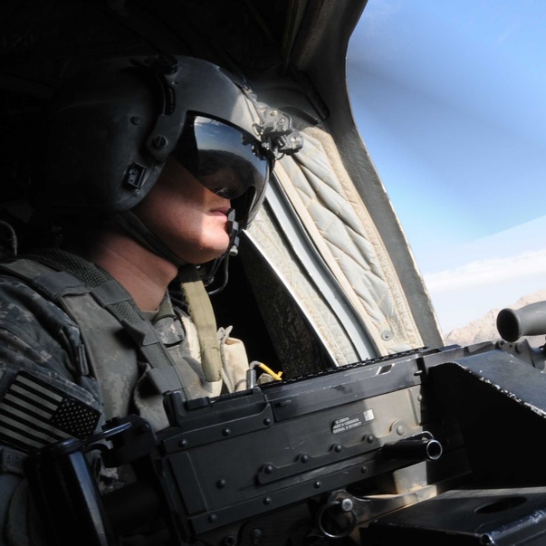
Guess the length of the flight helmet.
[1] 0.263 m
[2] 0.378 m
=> 1
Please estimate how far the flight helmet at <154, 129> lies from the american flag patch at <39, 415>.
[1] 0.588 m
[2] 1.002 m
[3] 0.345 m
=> 3
